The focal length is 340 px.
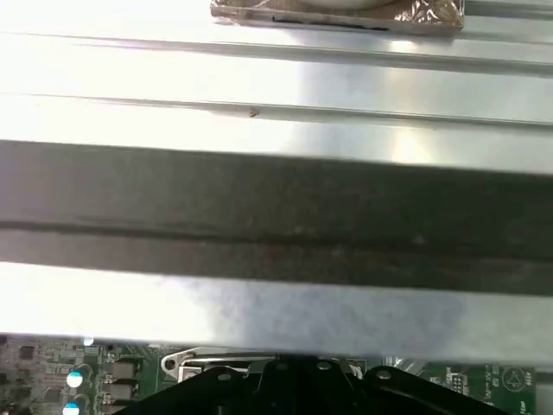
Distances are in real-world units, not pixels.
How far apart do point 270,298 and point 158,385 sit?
76 mm

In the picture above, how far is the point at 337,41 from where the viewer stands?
0.218 metres

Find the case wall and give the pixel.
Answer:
[276,215]

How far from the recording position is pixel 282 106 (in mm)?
216

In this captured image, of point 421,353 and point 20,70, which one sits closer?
point 421,353

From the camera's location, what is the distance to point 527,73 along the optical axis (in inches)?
8.54

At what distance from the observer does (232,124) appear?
0.216 meters

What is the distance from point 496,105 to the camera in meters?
0.215

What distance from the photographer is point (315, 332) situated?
157 millimetres

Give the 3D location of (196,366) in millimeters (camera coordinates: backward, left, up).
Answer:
(-173, 39, -78)

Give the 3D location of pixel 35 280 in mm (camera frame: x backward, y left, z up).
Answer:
(-164, 115, -33)

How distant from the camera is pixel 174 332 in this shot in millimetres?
158

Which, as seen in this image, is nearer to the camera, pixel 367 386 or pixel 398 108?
pixel 367 386

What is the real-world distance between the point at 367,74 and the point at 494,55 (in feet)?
0.273

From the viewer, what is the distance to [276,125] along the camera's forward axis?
216 millimetres

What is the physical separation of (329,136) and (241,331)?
0.127 meters

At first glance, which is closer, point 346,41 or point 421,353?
point 421,353

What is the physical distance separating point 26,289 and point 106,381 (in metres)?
0.061
